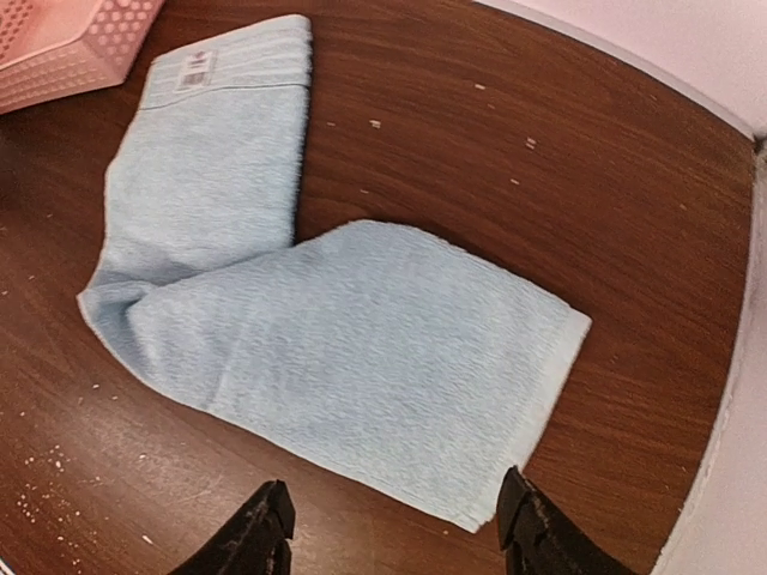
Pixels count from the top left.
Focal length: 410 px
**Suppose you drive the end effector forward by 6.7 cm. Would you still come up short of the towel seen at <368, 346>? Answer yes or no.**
Yes.

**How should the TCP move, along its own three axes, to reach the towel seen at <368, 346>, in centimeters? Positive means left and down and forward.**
(1.5, 4.5, 14.6)

